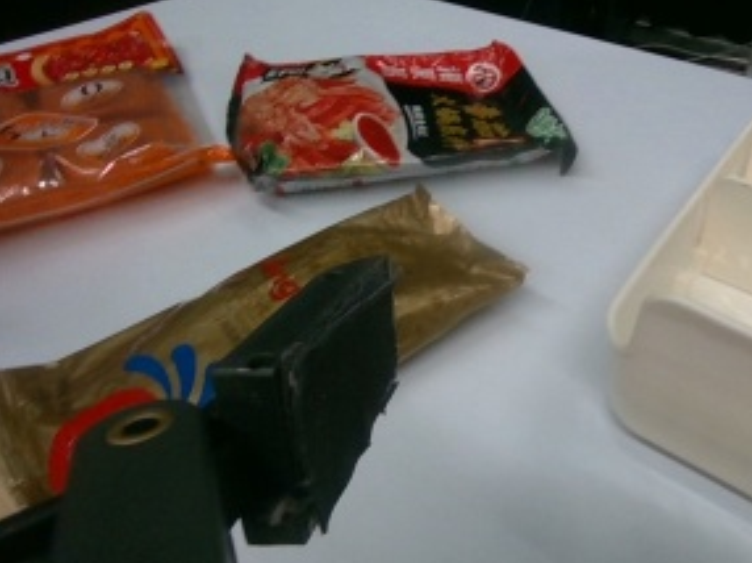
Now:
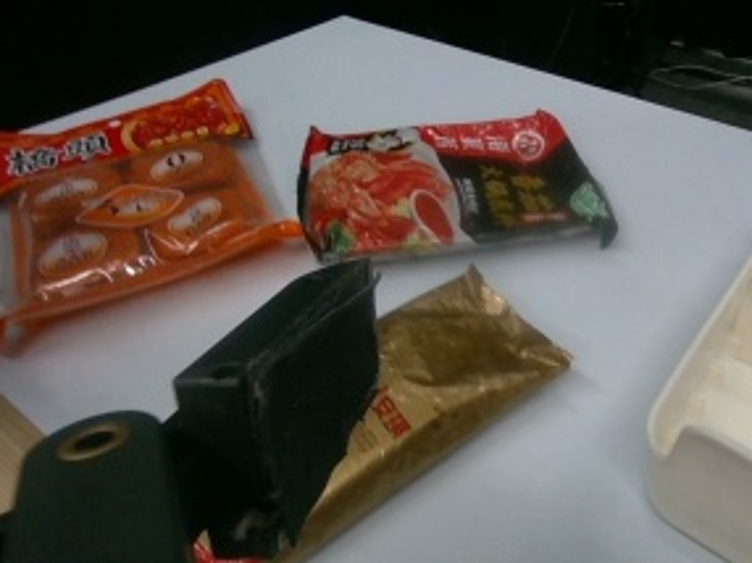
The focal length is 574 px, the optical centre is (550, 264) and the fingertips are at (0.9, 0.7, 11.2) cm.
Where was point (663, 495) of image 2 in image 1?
[628, 400]
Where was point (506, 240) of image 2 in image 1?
[457, 164]
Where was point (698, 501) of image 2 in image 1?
[664, 396]
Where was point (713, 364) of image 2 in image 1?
[679, 275]
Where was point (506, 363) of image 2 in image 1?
[455, 277]
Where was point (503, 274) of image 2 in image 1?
[454, 197]
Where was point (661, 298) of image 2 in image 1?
[623, 220]
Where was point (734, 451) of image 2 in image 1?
[703, 315]
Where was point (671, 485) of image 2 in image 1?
[636, 383]
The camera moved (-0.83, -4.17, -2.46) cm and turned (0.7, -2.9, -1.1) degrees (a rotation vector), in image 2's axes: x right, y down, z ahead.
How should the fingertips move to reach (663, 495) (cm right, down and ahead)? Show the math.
Same point in image 1: (628, 400)
Lens distortion: small
Without the rotation = (628, 400) rotated by (-0.7, 2.9, 1.1) degrees = (655, 410)
Disparity in y = 410 - 495 = -85 px
Pixels from centre = 410 - 264 = 146 px
Depth = (focal length * move down - pixels from centre * move ahead) / disparity = (574 * (-4.17) - 146 * (-2.46)) / (-85) = (-2393.58 - (-359.16)) / (-85) = -2034.42 / (-85) = 23.9 cm
Right of the camera = (x - centre x) * depth / focal length = (663 - 550) * 23.9 / 574 = 4.7 cm
Down from the camera = (y - centre y) * depth / focal length = (495 - 264) * 23.9 / 574 = 9.6 cm
Offset = (right, down, depth) - fingertips = (4.7, 9.6, 23.9) - (0.9, 0.7, 11.2) = (3.8, 8.9, 12.7) cm
Between the fingers? no
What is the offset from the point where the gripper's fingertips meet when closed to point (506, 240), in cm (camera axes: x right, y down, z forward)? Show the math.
Same point in image 1: (457, 164)
Lens distortion: small
Without the rotation = (457, 164) rotated by (-0.7, 2.9, 1.1) degrees = (489, 170)
Disparity in y = 170 - 240 = -70 px
Pixels from centre = 170 - 264 = -94 px
Depth = (focal length * move down - pixels from centre * move ahead) / disparity = (574 * (-4.17) - (-94) * (-2.46)) / (-70) = (-2393.58 - 231.24) / (-70) = -2624.82 / (-70) = 37.5 cm
Right of the camera = (x - centre x) * depth / focal length = (506 - 550) * 37.5 / 574 = -2.9 cm
Down from the camera = (y - centre y) * depth / focal length = (240 - 264) * 37.5 / 574 = -1.6 cm
Offset = (right, down, depth) - fingertips = (-2.9, -1.6, 37.5) - (0.9, 0.7, 11.2) = (-3.8, -2.3, 26.3) cm
Between the fingers? no
